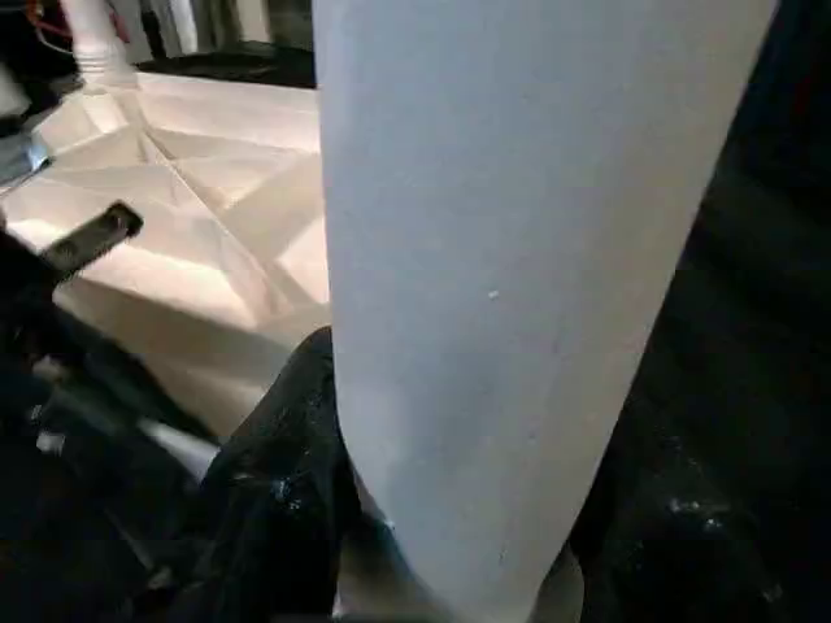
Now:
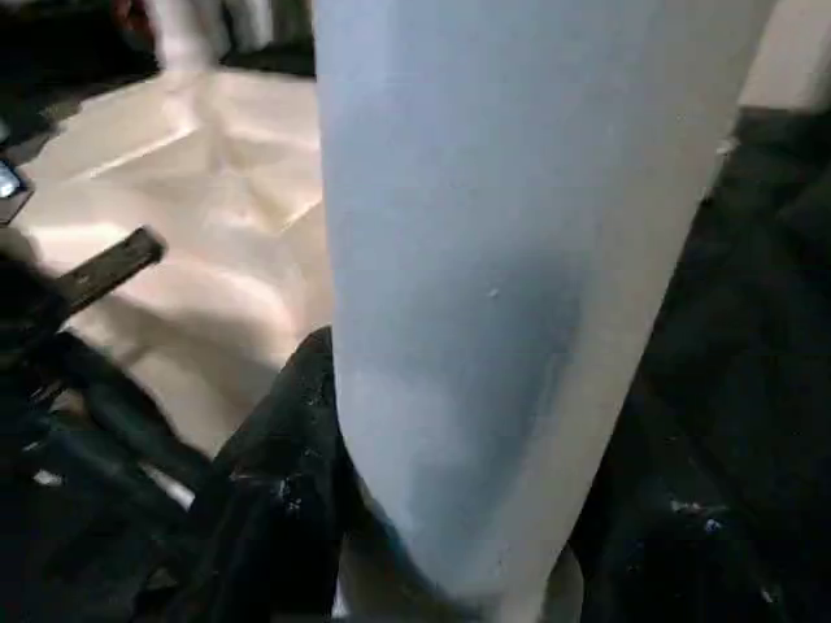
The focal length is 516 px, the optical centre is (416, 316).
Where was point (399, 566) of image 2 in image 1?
on the gripper
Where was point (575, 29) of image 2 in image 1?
out of view
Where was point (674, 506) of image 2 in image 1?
on the gripper
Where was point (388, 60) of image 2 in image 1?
out of view
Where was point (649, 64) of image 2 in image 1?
out of view
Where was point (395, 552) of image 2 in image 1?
on the gripper
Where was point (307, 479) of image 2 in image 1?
on the gripper
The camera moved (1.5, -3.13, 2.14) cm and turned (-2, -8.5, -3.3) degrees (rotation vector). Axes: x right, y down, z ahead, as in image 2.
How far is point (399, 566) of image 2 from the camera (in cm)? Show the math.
Match in image 1: it moves with the camera, so can't triangulate
Estimated depth ~ 7.4 cm
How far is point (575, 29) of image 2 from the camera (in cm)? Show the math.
Match in image 1: out of view, so can't triangulate
Estimated depth ~ 3.7 cm
